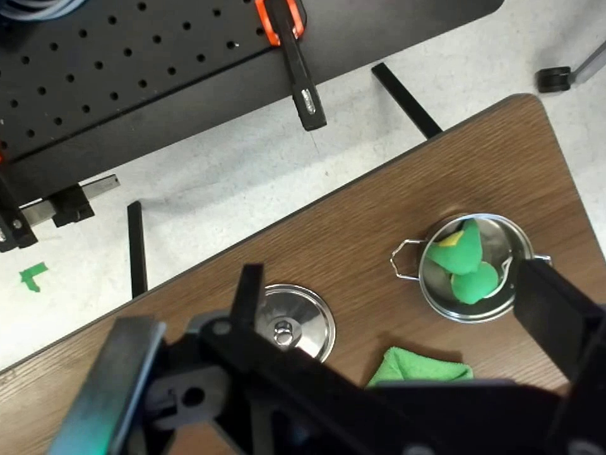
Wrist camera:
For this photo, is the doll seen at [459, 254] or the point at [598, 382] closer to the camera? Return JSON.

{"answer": "point at [598, 382]"}

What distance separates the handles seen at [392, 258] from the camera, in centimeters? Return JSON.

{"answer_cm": 43}

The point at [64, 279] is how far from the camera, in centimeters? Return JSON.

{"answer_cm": 121}

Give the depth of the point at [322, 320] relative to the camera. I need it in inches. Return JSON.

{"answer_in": 17}

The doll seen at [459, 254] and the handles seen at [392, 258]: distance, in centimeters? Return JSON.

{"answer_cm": 6}

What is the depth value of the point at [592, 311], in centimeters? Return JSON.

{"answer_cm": 13}

